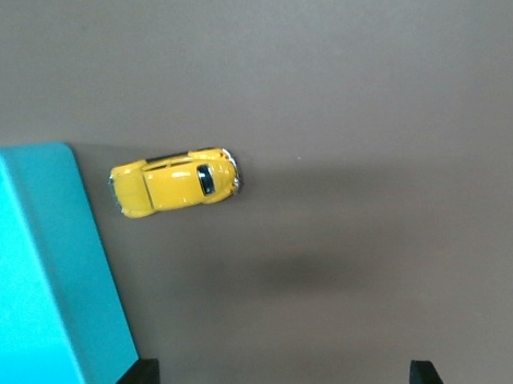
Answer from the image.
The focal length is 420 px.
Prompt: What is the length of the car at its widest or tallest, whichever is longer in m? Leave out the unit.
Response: 0.108

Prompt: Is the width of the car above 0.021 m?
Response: yes

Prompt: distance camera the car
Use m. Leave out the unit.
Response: 0.353

